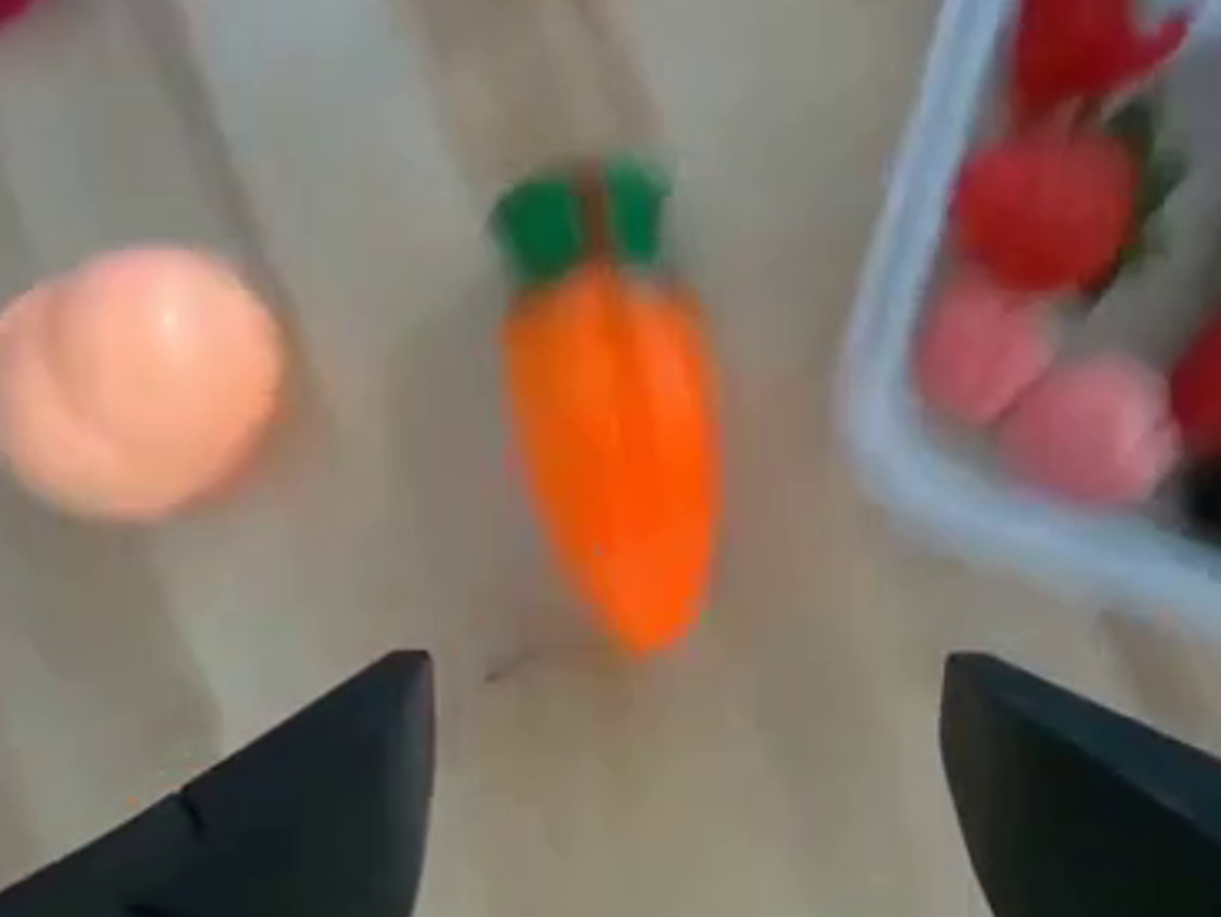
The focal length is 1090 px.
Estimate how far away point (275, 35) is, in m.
0.256
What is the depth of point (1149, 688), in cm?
23.5
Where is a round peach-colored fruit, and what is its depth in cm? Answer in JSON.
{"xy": [135, 361], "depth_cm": 21.4}
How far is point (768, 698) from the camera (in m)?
0.254
